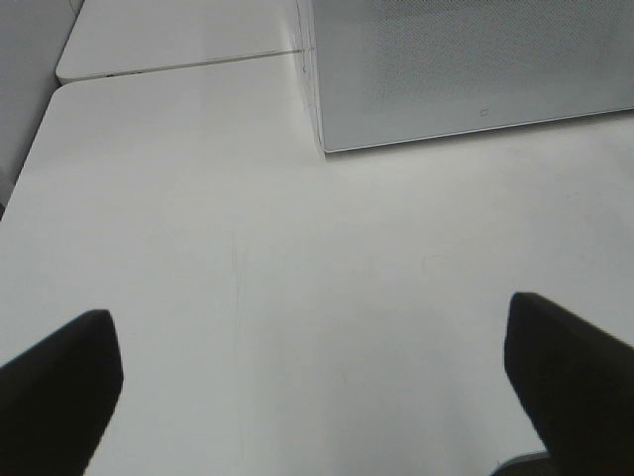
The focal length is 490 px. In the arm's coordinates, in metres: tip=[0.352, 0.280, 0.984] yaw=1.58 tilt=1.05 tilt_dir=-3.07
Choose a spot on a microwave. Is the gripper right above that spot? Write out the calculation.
Microwave: at (397, 69)
Going straight down, the gripper lands: below the picture
Gap right in the picture ≈ 0.065 m
Gap up in the picture ≈ 0.348 m
Picture right, in the arm's axes = (cos(yaw), sin(yaw)) = (cos(1.58), sin(1.58)) = (-0.009, 1.000)
Picture up, in the arm's axes = (-sin(yaw), cos(yaw)) = (-1.000, -0.009)
Move = gap right * picture right + gap up * picture up = 0.065 * (-0.009, 1.000) + 0.348 * (-1.000, -0.009) = (-0.349, 0.062) m
Goal = tip + move = (0.352, 0.280) + (-0.349, 0.062) = (0.003, 0.342) m
Length of the move = sqrt((-0.349)^2 + 0.062^2) = 0.354 m
Lined up (within 0.02 m)? 0.354 >= 0.02, so no
